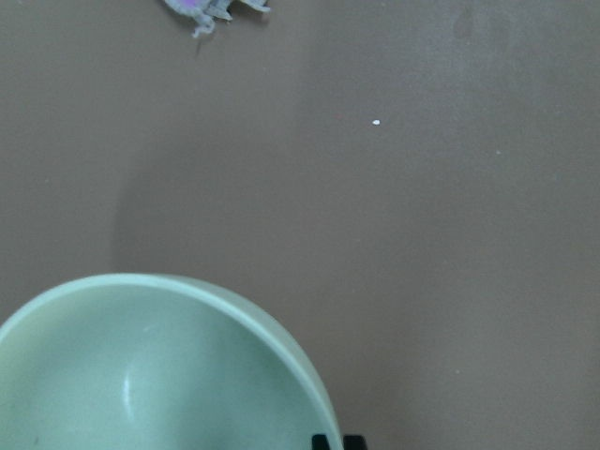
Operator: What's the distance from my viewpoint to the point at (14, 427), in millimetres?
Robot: I'd say 177 millimetres.
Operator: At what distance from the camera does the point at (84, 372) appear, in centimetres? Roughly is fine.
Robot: Roughly 19 centimetres from the viewpoint.
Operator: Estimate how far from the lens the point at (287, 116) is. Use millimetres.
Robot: Maybe 234 millimetres.
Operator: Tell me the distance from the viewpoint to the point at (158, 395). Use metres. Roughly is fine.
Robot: Depth: 0.20 metres.
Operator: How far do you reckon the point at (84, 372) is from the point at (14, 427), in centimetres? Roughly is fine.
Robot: ~3 centimetres
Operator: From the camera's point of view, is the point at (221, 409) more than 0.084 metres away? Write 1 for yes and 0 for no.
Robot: 1
